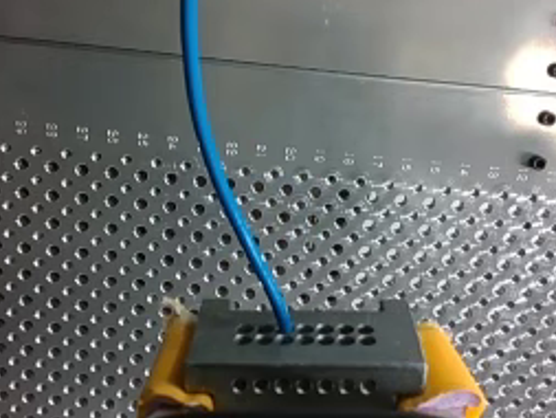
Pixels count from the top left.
the surface at (539, 159) distance to camera:
44.2 centimetres
measured depth of the surface at (431, 291):
46.8 centimetres
Distance (the surface at (245, 289), the surface at (49, 238)):
13.8 centimetres
the surface at (49, 238) depth (from camera):
45.8 centimetres
Euclidean distance the surface at (526, 205) to the surface at (370, 194):
10.7 centimetres
